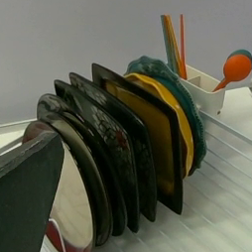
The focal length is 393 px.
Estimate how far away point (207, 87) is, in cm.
65.3
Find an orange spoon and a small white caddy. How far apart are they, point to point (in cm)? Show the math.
Orange spoon: pixel (237, 65), depth ≈ 57.7 cm
Small white caddy: pixel (204, 91), depth ≈ 60.4 cm
Offset across the image ≈ 6.0 cm
Depth offset = 60.4 - 57.7 = 2.7 cm
Total distance = √(offset across the image² + depth offset²) = √(6.0² + 2.7²) = 6.6 cm
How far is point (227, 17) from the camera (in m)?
0.78
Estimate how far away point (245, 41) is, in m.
0.82
